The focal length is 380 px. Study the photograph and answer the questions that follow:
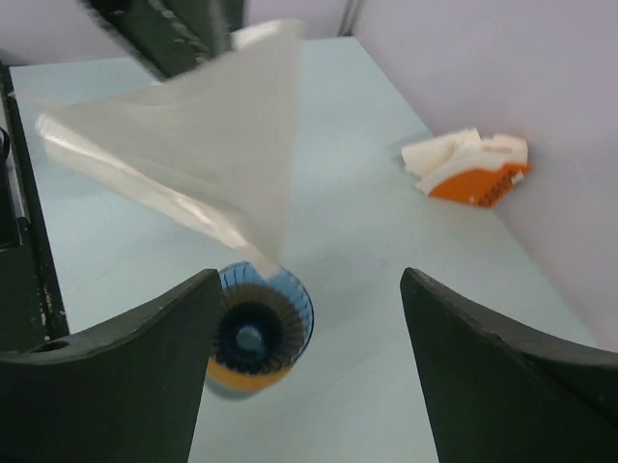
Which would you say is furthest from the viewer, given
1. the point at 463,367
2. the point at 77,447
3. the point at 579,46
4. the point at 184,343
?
the point at 579,46

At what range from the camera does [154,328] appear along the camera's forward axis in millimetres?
90

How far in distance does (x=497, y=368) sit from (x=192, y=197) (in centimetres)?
11.9

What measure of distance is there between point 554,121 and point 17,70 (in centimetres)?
88.1

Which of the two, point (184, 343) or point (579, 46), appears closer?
point (184, 343)

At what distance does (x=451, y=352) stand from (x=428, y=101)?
784 millimetres

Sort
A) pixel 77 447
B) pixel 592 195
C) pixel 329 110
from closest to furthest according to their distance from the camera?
pixel 77 447 < pixel 592 195 < pixel 329 110

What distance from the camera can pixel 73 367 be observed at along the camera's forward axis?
2.37 inches

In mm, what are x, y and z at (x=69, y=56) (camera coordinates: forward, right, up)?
(706, -462, 335)

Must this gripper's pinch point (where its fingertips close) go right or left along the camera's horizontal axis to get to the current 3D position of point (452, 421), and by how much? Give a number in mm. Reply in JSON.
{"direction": "right", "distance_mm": 37}

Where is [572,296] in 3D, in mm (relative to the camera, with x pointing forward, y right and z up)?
(634, 439, -107)

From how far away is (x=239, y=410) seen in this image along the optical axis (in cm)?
44.1

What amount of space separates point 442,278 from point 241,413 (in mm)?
364

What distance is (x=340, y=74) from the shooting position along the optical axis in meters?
0.826

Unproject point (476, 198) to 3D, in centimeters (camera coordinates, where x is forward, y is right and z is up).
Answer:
(68.7, 29.8, 6.5)

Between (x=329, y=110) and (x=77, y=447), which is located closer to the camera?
(x=77, y=447)

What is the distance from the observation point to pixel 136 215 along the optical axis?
540mm

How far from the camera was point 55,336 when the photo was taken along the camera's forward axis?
43.7 centimetres

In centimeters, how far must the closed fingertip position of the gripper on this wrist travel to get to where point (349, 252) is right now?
44.5

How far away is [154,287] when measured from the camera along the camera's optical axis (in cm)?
49.2

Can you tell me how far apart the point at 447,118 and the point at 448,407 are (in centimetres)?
75.3

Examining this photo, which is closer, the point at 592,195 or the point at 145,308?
the point at 145,308

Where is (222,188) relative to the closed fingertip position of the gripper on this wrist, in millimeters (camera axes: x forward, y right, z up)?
(4, -36, 35)

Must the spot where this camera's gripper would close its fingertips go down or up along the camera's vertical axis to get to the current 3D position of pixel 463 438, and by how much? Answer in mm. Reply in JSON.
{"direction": "down", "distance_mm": 33}

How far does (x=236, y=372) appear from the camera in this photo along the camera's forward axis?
0.306 m

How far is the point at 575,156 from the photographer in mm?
574

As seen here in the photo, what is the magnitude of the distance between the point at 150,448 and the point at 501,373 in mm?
80
